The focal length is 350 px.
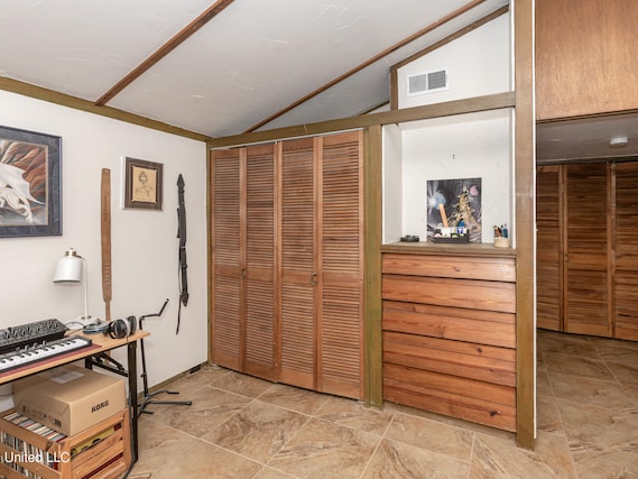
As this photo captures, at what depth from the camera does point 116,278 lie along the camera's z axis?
2720mm

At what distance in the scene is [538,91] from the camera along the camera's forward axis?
2615mm

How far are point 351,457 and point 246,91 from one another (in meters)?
2.74

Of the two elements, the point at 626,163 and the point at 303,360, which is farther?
the point at 626,163

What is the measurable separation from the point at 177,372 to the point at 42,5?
2747 millimetres

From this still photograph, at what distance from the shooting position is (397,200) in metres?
2.91

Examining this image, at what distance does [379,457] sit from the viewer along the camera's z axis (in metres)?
2.13

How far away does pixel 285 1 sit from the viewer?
2030mm

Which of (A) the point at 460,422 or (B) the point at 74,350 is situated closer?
(B) the point at 74,350

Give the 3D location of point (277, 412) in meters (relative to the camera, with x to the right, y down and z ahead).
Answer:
(-0.31, 1.30, 2.66)

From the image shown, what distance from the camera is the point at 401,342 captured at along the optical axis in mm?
2550

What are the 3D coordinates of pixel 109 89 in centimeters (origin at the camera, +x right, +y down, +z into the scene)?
(-141, -102, 242)

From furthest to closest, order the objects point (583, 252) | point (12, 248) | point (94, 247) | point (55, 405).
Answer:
point (583, 252) → point (94, 247) → point (12, 248) → point (55, 405)

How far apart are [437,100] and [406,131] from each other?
0.34 metres

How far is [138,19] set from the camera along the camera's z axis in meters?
1.91

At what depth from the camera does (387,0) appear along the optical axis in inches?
86.1

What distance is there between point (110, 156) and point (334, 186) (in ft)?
5.53

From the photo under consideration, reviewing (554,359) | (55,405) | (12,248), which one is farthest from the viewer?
(554,359)

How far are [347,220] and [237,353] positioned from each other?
166 cm

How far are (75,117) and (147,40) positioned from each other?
0.83m

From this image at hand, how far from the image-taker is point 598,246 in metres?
4.22

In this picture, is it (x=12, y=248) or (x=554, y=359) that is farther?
(x=554, y=359)

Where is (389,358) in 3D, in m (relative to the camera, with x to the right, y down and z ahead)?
(0.53, 0.89, 2.60)
